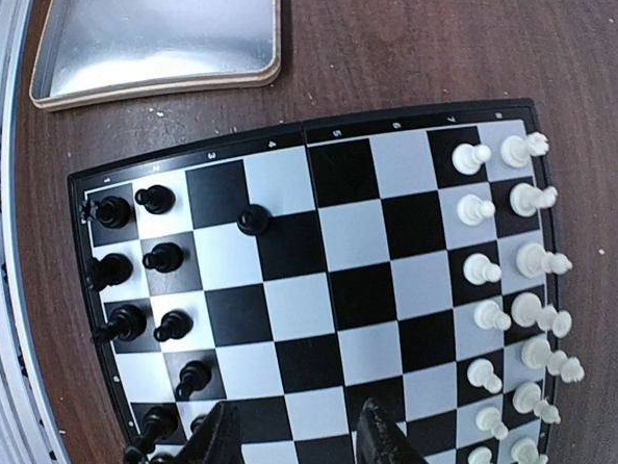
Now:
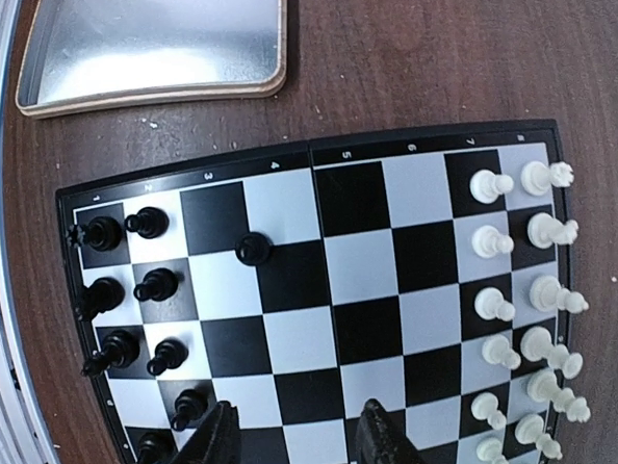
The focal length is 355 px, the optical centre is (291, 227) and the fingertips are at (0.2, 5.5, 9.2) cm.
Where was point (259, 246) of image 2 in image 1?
[259, 216]
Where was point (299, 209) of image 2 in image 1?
[295, 182]
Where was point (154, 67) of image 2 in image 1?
[160, 62]
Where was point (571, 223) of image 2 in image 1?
[550, 189]
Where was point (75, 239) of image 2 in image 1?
[88, 213]
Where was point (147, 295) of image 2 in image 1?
[154, 264]
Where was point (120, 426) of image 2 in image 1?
[125, 402]
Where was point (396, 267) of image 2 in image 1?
[387, 235]
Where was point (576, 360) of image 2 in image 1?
[565, 318]
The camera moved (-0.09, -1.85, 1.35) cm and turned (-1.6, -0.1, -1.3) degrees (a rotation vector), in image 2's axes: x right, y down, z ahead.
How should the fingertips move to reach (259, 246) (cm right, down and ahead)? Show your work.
In image 1: (259, 216)
Lens distortion: small
Corrected for the turn = (259, 216) rotated by (1.6, 0.1, 1.3) degrees = (260, 205)
Parallax in y = 205 - 246 = -41 px
Pixels from centre = 205 - 227 = -22 px
Depth = (focal length · move down - pixels from centre · move ahead) / parallax = (355 · (-1.85) - (-22) · 1.35) / (-41) = (-656.75 - (-29.7)) / (-41) = -627.05 / (-41) = 15.3 cm
Right of the camera = (x - centre x) · depth / focal length = (259 - 291) · 15.3 / 355 = -1.4 cm
Down from the camera = (y - centre y) · depth / focal length = (246 - 227) · 15.3 / 355 = 0.8 cm
Offset = (right, down, depth) - fingertips = (-1.4, 0.8, 15.3) - (0.2, 5.5, 9.2) = (-1.6, -4.7, 6.1) cm
Would closing now pinch that exact spot? no
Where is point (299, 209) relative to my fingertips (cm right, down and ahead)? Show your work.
In image 1: (295, 182)
Lens distortion: small
Corrected for the turn = (295, 182) rotated by (1.6, 0.1, 1.3) degrees = (297, 172)
Parallax in y = 172 - 209 = -37 px
Pixels from centre = 172 - 227 = -55 px
Depth = (focal length · move down - pixels from centre · move ahead) / parallax = (355 · (-1.85) - (-55) · 1.35) / (-37) = (-656.75 - (-74.25)) / (-37) = -582.5 / (-37) = 15.7 cm
Right of the camera = (x - centre x) · depth / focal length = (299 - 291) · 15.7 / 355 = 0.4 cm
Down from the camera = (y - centre y) · depth / focal length = (209 - 227) · 15.7 / 355 = -0.8 cm
Offset = (right, down, depth) - fingertips = (0.4, -0.8, 15.7) - (0.2, 5.5, 9.2) = (0.2, -6.3, 6.5) cm
Would closing now pinch that exact spot? no
